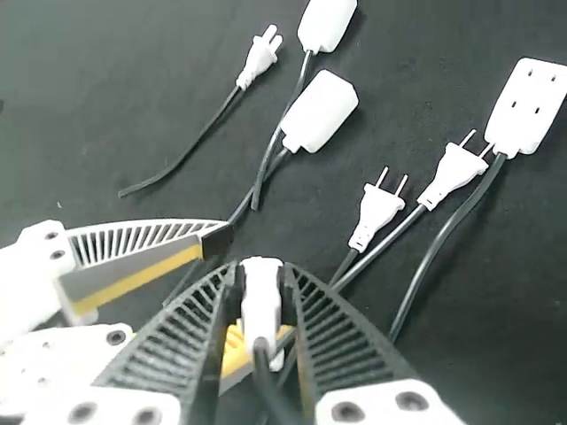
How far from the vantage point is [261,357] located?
0.349 feet

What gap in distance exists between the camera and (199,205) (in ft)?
0.88

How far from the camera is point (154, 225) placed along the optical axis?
0.18 m

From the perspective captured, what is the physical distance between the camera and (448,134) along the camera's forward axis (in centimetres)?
23.1

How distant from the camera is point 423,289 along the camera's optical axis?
8.25 inches

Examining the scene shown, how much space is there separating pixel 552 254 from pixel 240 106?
20.6 centimetres

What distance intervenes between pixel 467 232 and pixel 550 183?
0.05 metres

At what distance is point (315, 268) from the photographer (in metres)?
0.23

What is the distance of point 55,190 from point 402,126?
264 mm

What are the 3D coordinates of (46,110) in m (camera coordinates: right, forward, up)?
(-0.203, 0.353, 0.084)

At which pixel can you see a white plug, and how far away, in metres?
[262,301], 0.119 metres

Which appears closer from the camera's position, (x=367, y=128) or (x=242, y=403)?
(x=242, y=403)

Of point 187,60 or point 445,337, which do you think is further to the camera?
point 187,60

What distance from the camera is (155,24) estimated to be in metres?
0.34

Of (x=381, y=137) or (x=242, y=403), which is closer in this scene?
(x=242, y=403)

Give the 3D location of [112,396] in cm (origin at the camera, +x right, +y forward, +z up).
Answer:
(-3.0, 7.4, -3.5)

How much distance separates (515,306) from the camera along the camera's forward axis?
0.19 metres

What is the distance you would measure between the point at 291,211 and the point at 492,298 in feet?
0.38
